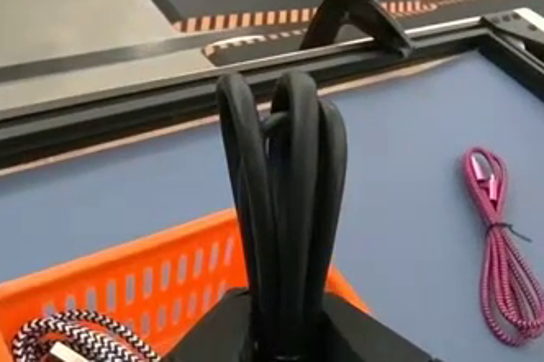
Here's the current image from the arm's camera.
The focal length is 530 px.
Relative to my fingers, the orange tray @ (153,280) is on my left.
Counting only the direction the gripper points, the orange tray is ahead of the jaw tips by 0.08 m.
